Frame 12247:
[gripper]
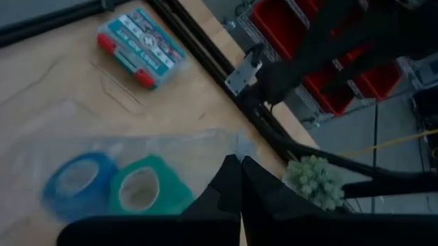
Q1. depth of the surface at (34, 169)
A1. about 32.3 cm

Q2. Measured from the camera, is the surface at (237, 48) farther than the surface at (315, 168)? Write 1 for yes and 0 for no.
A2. 1

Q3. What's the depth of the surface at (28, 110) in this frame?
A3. about 34.3 cm

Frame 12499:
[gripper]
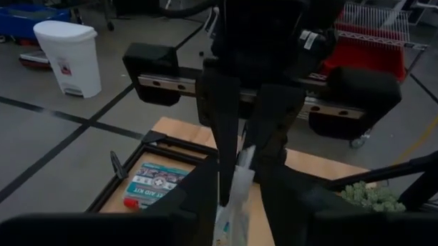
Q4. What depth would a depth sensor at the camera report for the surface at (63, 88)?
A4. about 225.8 cm

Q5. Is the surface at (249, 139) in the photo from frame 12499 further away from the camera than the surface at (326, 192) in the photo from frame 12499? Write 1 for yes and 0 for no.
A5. 1

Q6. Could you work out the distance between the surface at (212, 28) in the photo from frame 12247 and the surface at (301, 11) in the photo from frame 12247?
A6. about 122.6 cm

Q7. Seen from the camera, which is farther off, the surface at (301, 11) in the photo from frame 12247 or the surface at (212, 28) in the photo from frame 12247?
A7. the surface at (301, 11) in the photo from frame 12247

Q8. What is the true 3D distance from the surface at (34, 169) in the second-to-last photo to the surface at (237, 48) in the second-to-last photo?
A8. about 58.8 cm

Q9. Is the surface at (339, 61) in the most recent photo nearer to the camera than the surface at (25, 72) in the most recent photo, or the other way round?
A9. the surface at (339, 61) in the most recent photo

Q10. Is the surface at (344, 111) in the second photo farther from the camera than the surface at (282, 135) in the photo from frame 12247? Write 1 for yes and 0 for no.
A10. 0

